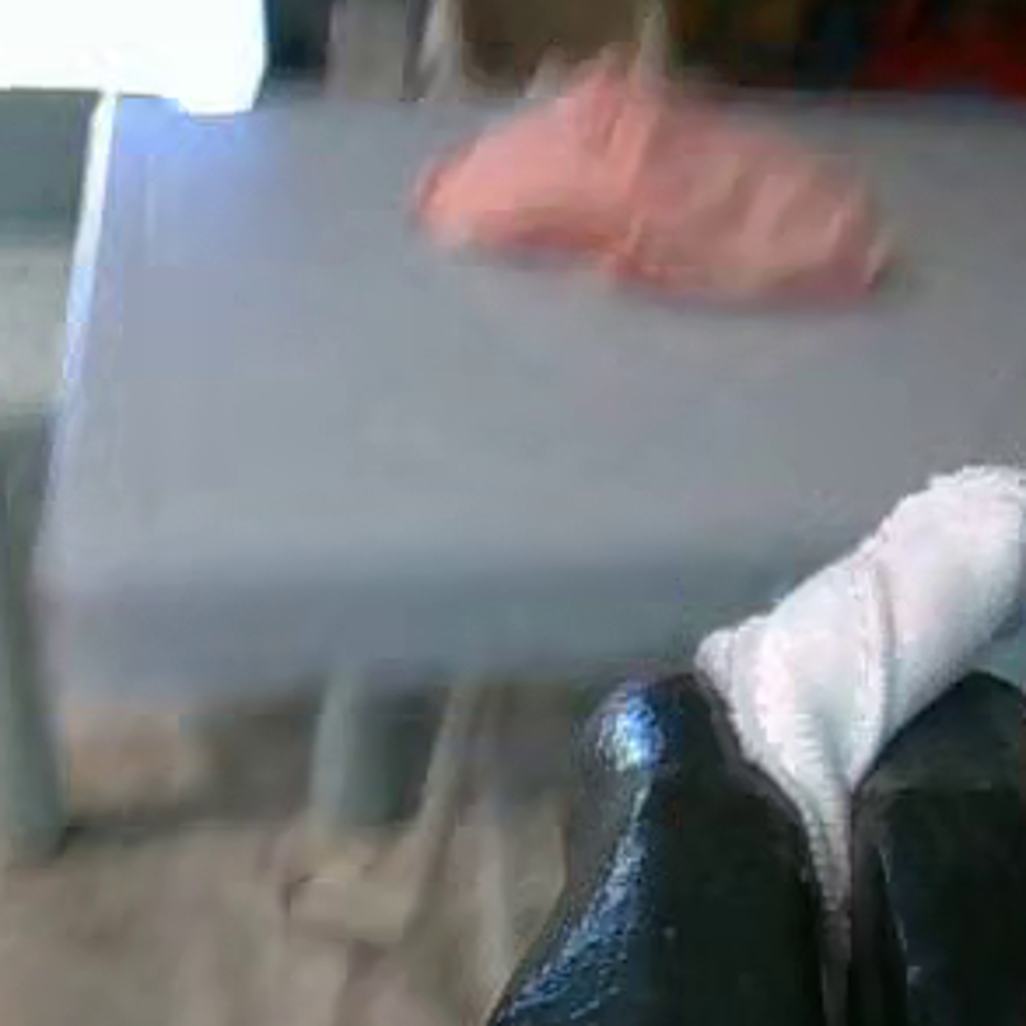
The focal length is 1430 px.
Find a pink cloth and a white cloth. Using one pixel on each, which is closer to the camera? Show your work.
Pink cloth: at (625, 176), depth: about 70.0 cm
White cloth: at (817, 677), depth: about 8.3 cm
Compare the depths: 8.3 < 70.0
Closer to the camera: white cloth
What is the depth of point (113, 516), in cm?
40.9
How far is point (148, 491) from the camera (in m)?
0.425
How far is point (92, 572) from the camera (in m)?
0.397
